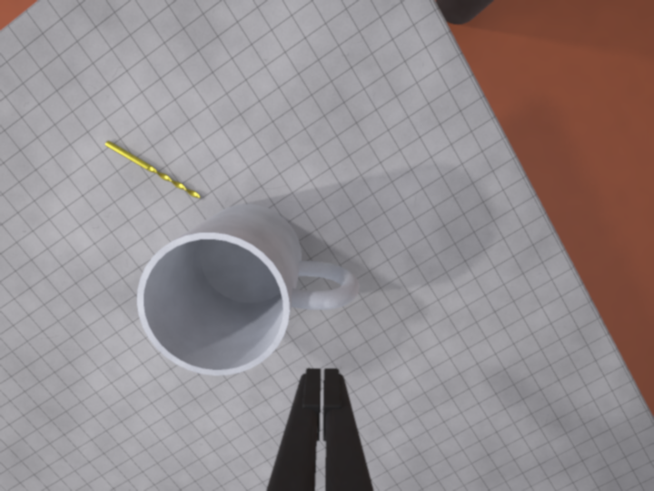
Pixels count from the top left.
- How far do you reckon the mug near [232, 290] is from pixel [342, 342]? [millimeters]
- 89 millimeters
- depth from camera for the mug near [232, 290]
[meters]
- 0.293 meters
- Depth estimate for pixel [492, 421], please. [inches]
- 12.7 inches
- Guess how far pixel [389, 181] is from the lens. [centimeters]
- 27.9 centimeters
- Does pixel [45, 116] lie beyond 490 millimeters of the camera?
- no
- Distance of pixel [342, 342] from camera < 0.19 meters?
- no
